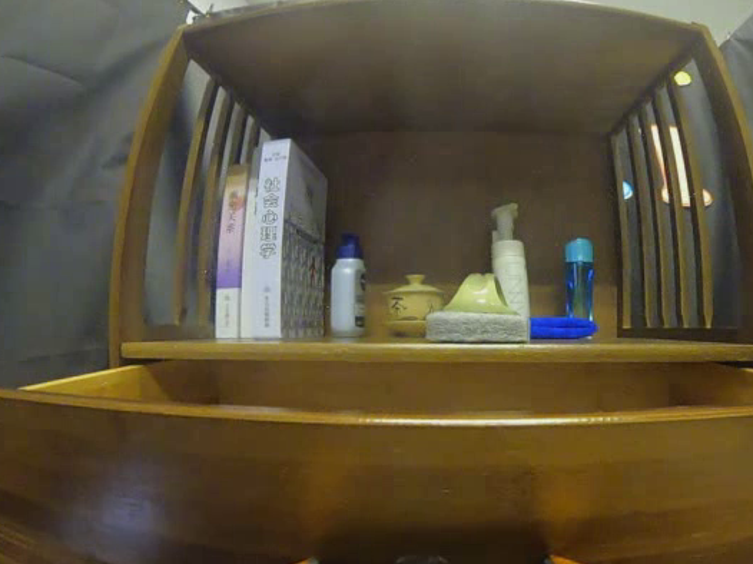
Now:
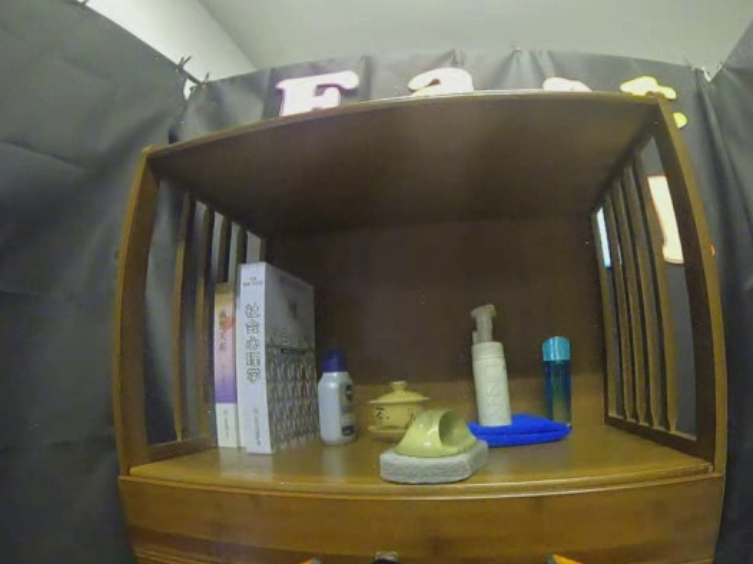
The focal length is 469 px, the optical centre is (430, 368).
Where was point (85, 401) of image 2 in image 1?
[61, 316]
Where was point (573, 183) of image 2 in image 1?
[599, 103]
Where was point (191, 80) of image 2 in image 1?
[194, 11]
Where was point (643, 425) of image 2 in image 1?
[671, 328]
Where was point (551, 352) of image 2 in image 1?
[575, 253]
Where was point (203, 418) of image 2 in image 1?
[203, 304]
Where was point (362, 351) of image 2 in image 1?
[374, 250]
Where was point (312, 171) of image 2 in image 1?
[348, 58]
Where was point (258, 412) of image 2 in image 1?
[269, 291]
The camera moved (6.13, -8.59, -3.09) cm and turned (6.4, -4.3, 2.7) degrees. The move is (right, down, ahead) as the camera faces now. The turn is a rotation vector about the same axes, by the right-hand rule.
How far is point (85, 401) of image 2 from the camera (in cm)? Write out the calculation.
In image 1: (61, 316)
Lens distortion: too large to triangulate
Depth by eye ≈ 82.3 cm
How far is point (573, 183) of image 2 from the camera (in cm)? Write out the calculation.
In image 1: (599, 103)
Lens distortion: too large to triangulate
Depth by eye ≈ 55.7 cm
